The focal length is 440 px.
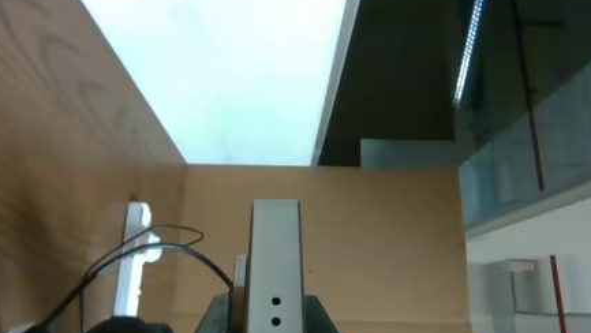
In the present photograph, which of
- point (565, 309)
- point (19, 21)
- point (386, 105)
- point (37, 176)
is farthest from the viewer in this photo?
point (565, 309)

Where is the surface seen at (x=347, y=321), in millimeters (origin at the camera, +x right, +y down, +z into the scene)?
(132, 396, 1144)

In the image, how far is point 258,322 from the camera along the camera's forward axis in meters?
0.075

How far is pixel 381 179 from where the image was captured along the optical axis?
1.253m

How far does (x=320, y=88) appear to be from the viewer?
0.825 metres

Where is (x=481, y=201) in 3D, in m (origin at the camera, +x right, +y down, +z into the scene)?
(1.380, 0.260, 3.355)

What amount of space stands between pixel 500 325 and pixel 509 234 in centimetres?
116.3

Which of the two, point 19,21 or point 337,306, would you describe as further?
point 337,306

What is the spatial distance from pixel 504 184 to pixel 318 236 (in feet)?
7.594

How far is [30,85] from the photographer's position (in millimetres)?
474

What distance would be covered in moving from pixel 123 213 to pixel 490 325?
3298 mm

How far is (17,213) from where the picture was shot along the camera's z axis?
459mm

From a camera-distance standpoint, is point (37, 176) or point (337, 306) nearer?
point (37, 176)

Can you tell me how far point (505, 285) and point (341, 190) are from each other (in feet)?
8.832

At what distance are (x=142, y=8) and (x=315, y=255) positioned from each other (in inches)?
31.17

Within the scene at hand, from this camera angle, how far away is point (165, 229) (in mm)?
1076

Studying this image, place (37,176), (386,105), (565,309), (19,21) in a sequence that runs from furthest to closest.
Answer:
1. (565,309)
2. (386,105)
3. (37,176)
4. (19,21)

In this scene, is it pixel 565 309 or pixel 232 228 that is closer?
pixel 232 228

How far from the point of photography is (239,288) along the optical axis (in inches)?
3.53

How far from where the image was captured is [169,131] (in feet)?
3.495

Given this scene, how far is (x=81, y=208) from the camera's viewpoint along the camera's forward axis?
612 millimetres

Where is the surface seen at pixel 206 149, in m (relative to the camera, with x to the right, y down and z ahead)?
(-0.238, -0.045, 1.180)

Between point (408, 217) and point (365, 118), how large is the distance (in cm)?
46.3
